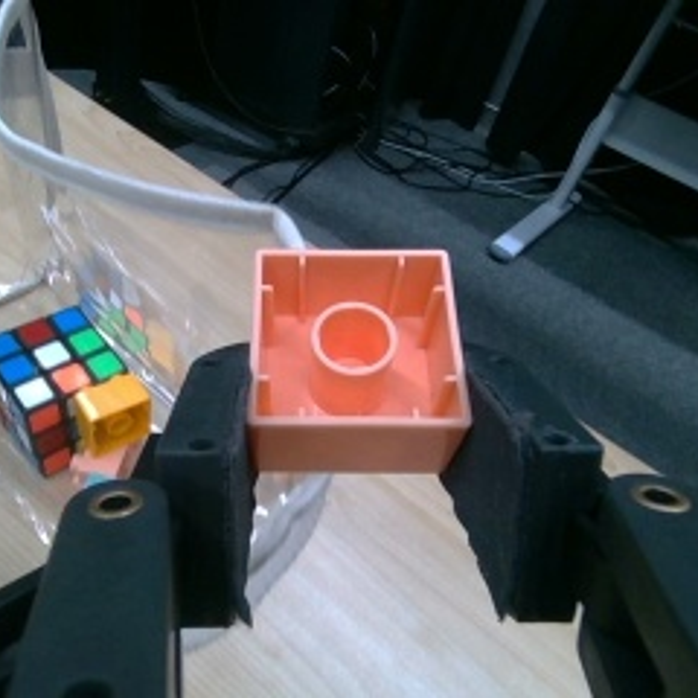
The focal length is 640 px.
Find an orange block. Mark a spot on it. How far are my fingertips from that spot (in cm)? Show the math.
Where the fingertips would meet: at (348, 386), depth ≈ 11.2 cm
Orange block: at (356, 396), depth ≈ 9.7 cm
Ahead = object depth - fingertip depth = 9.7 - 11.2 = -1.5 cm
Right of the fingertips ≈ 0.0 cm
Down from the fingertips ≈ 0.1 cm
Distance = sqrt(ahead^2 + right^2 + down^2) = sqrt((-1.5)^2 + 0.0^2 + 0.1^2) = 1.5 cm
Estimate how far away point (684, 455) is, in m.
1.35
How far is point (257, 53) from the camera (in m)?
1.61
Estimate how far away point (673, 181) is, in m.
1.87
